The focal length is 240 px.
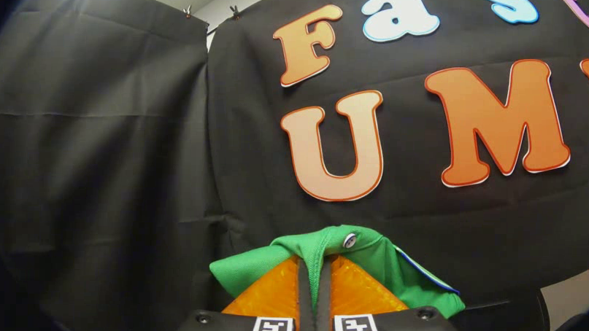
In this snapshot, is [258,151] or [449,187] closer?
[449,187]

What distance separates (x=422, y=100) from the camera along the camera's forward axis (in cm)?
53.8

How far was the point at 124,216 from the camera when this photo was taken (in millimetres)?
565

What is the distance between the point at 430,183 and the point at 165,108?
89.3 cm

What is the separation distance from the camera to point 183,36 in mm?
888

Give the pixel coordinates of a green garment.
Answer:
(377, 263)

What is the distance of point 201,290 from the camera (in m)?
0.696

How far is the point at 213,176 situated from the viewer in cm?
85.4

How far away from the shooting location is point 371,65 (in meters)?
0.629

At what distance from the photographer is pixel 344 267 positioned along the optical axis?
0.391 ft

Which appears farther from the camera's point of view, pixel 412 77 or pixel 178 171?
pixel 178 171

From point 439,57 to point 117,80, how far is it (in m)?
1.019

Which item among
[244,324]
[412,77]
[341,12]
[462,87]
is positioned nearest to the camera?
[244,324]

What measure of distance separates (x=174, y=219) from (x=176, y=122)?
1.307 feet

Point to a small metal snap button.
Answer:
(349,240)

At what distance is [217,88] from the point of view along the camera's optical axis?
36.95 inches

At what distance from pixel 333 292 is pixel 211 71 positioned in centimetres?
112.2

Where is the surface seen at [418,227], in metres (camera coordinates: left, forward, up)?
(-0.311, 0.531, -0.186)

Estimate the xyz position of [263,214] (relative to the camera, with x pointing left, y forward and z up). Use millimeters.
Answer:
(109, 822, -198)
